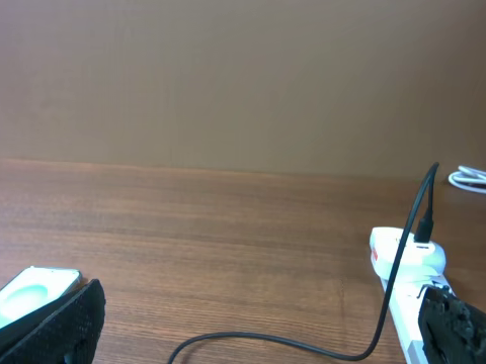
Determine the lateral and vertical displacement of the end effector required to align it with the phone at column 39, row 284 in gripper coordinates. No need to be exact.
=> Left 24 cm; down 17 cm
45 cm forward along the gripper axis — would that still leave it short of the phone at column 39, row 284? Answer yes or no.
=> No
